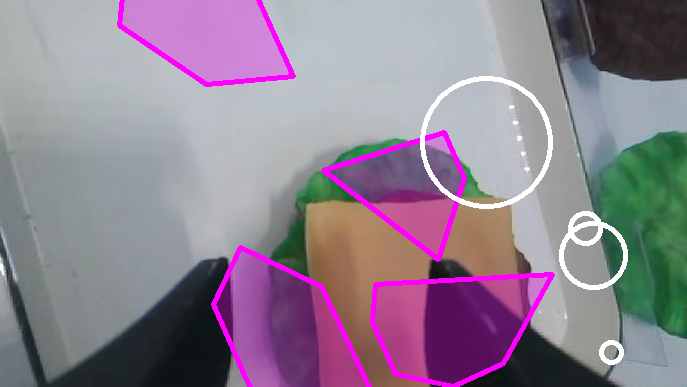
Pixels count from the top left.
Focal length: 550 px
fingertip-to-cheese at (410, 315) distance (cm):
7.2
